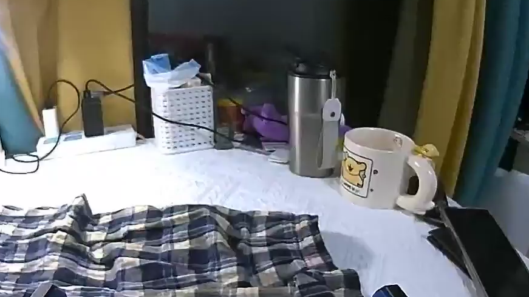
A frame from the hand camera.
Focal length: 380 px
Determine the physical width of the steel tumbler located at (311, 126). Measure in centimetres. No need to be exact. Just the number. 8
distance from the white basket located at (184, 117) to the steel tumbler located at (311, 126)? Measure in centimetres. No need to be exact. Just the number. 22
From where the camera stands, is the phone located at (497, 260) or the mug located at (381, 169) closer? phone
